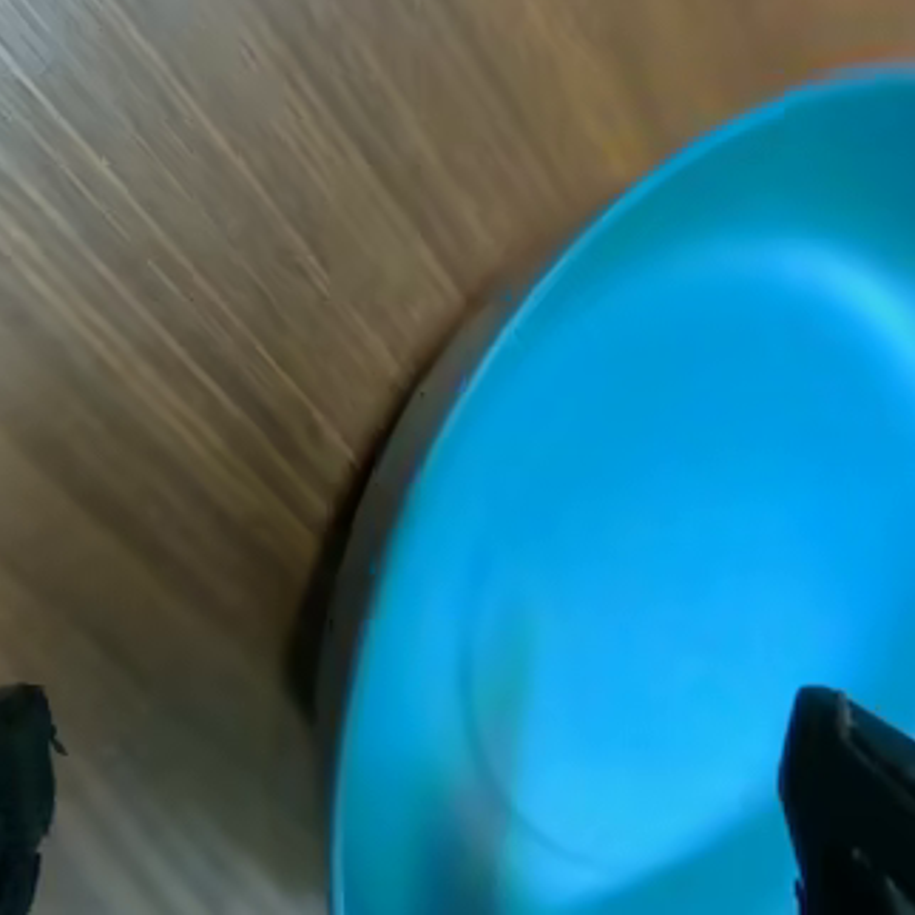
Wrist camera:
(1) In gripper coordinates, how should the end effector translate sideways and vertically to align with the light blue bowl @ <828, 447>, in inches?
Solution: right: 3.4; down: 0.9
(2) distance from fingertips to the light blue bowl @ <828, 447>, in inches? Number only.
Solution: 5.3
